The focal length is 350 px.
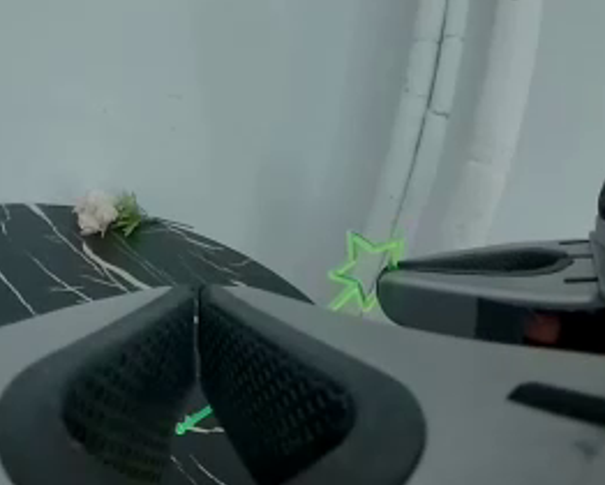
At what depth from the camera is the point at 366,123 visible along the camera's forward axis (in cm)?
120.5

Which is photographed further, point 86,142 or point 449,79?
point 449,79

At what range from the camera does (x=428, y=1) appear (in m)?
0.717

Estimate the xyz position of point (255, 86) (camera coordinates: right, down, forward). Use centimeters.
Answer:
(-11.3, -41.0, 86.8)

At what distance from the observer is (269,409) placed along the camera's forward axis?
90mm

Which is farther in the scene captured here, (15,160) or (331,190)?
(331,190)

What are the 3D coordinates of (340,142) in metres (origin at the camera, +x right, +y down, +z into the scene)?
(0.136, -0.325, 1.163)

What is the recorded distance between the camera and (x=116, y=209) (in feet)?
2.156

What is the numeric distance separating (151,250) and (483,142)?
27.71 inches

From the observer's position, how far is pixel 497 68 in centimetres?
64.1

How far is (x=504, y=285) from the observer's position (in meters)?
0.156

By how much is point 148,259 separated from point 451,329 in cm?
59.2

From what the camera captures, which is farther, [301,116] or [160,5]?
[301,116]

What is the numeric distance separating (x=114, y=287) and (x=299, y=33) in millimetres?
812

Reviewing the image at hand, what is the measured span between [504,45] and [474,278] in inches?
26.73

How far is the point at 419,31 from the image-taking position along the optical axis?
0.751 m

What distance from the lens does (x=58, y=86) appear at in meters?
0.564
